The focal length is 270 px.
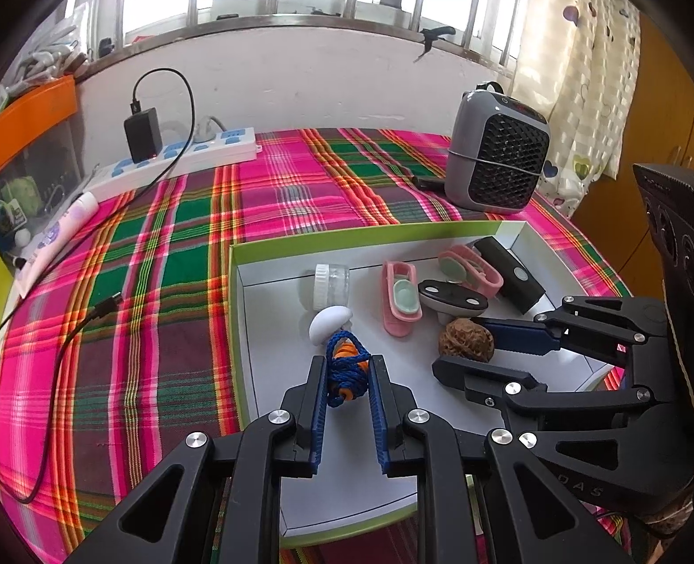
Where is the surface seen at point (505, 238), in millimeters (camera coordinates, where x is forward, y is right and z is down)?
(211, 140, -40)

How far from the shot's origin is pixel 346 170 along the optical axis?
0.976 ft

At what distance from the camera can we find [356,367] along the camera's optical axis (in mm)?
114

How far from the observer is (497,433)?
63 millimetres

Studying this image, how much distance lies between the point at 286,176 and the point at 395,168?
0.445ft

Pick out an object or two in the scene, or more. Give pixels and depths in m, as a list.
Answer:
- white mushroom-shaped knob (329, 324): 0.129 m
- black charger (143, 135): 0.231 m
- black oval remote (453, 297): 0.151 m
- brown walnut (465, 345): 0.130 m
- grey fan heater (497, 157): 0.215 m
- white lid (331, 285): 0.142 m

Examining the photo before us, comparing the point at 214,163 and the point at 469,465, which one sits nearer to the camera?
the point at 469,465

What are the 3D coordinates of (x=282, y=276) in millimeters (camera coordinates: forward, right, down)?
(169, -41, -4)

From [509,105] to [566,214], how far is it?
72.4cm

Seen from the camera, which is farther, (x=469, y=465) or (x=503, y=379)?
(x=503, y=379)

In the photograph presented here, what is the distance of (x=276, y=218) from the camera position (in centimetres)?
21.7

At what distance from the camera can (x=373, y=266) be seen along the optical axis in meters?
0.19

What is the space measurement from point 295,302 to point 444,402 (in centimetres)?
10.4

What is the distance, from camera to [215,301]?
0.516 feet

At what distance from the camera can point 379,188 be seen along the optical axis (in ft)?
0.90

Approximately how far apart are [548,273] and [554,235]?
0.465 feet

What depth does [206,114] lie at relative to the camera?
366 millimetres

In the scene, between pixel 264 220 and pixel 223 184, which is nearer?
pixel 264 220
